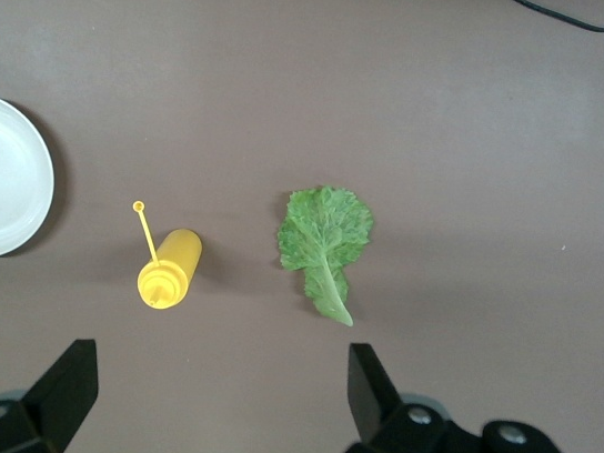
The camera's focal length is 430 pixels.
(1) Imagine someone sliding the green lettuce leaf over to the yellow squeeze bottle. Right or left, in the image? Answer in JSON.
Solution: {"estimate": "left"}
(2) Would the gripper's fingertips pass the yellow squeeze bottle on a forward move of 45 cm? Answer in JSON.
Solution: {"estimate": true}
